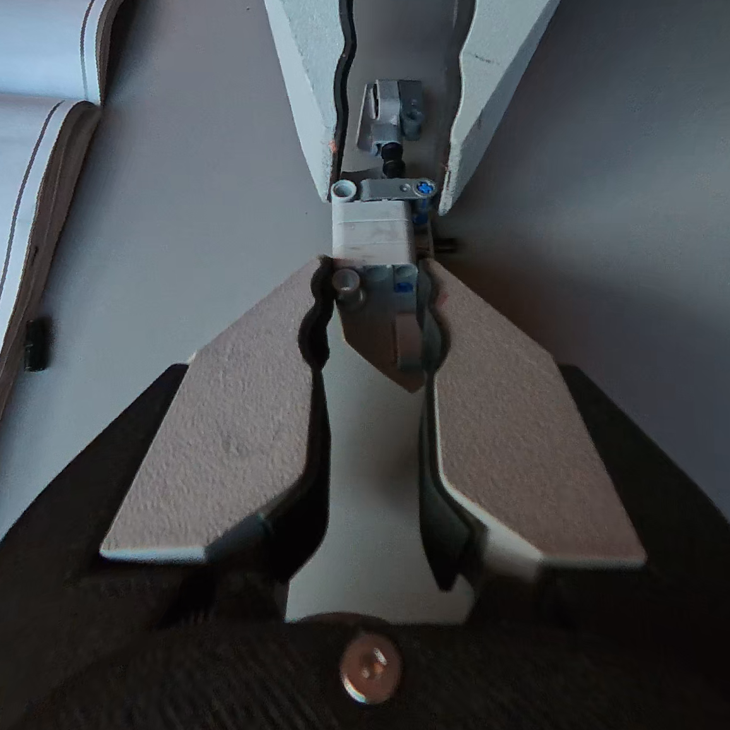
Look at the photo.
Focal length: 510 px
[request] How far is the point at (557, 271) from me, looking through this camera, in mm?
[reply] 162 millimeters
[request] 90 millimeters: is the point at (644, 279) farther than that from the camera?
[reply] yep
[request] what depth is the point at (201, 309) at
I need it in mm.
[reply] 166 millimeters
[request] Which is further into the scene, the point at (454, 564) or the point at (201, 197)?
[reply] the point at (201, 197)
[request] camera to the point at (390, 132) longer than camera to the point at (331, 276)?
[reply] yep
